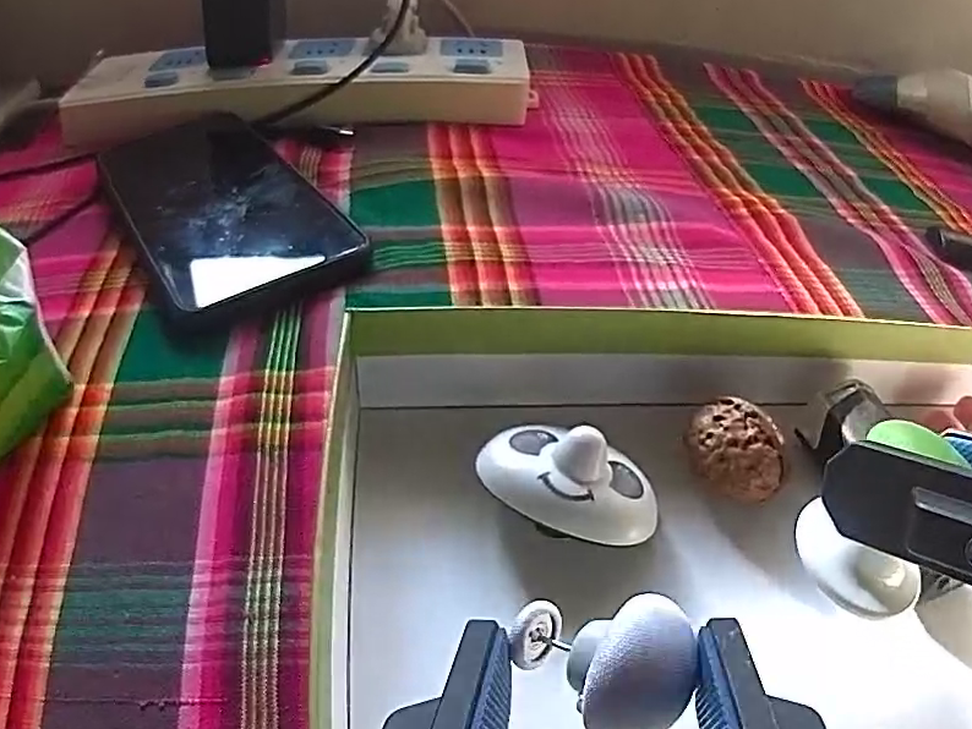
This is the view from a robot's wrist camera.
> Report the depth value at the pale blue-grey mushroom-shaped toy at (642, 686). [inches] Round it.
From the lens, the pale blue-grey mushroom-shaped toy at (642, 686) is about 4 in away.
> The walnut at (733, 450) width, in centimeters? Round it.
A grasp on the walnut at (733, 450) requires a jaw opening of about 3 cm.
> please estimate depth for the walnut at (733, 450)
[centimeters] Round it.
In camera coordinates, the walnut at (733, 450) has a depth of 19 cm.
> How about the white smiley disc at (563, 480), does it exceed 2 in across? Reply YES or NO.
NO
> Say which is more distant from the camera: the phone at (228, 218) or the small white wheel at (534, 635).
Of the pair the phone at (228, 218) and the small white wheel at (534, 635), the one farther out is the phone.
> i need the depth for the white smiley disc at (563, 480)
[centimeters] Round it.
The white smiley disc at (563, 480) sits 17 cm from the camera.
